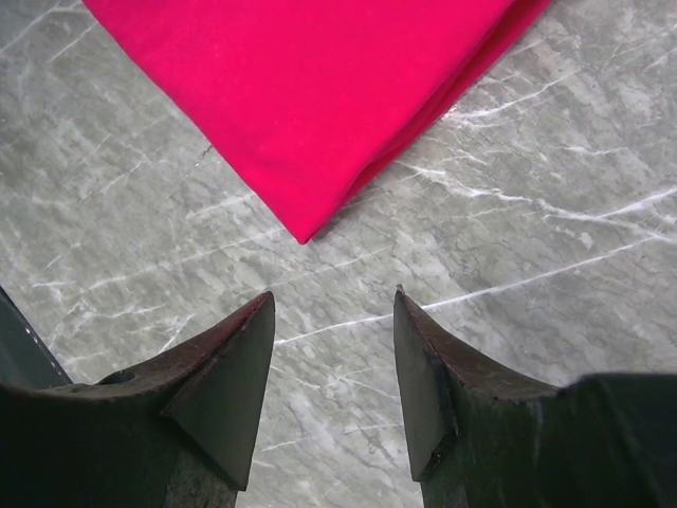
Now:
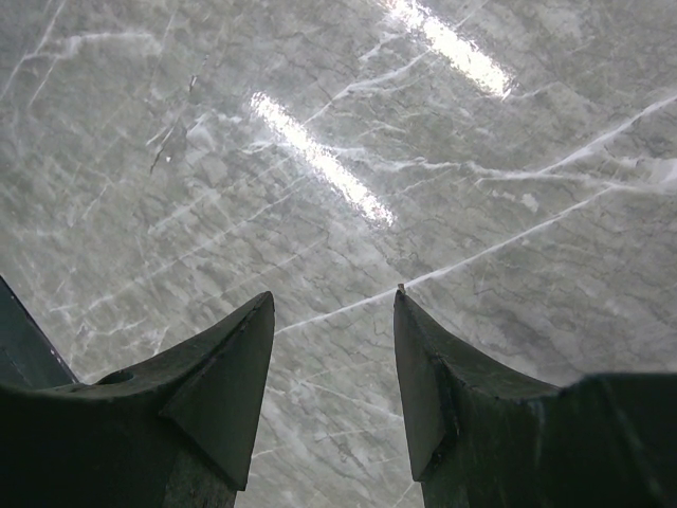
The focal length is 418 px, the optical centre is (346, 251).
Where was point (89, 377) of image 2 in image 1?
[75, 360]
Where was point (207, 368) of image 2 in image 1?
on the gripper
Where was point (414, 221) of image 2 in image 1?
[481, 242]
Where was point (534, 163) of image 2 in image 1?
[595, 209]
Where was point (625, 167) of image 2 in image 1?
[666, 223]
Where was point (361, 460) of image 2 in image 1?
[390, 452]
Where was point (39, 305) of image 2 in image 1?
[19, 278]
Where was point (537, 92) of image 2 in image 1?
[608, 152]
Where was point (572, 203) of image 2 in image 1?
[620, 245]
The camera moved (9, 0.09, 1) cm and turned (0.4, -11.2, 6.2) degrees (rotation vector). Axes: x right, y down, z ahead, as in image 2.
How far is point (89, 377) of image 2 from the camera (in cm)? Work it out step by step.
In image 1: (75, 360)
Lens distortion: small
Corrected for the turn = (75, 360) rotated by (-0.4, 11.2, -6.2) degrees = (190, 375)
Disparity in x = 190 - 89 = 101 px
Pixels from centre = 190 - 346 = -156 px
Depth = (focal length * move right - pixels from centre * move ahead) / disparity = (418 * 9 - (-156) * 1) / 101 = (3762 - (-156)) / 101 = 3918 / 101 = 38.8 cm
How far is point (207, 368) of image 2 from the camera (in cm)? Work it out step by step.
In image 1: it moves with the camera, so can't triangulate
Depth: about 8.3 cm
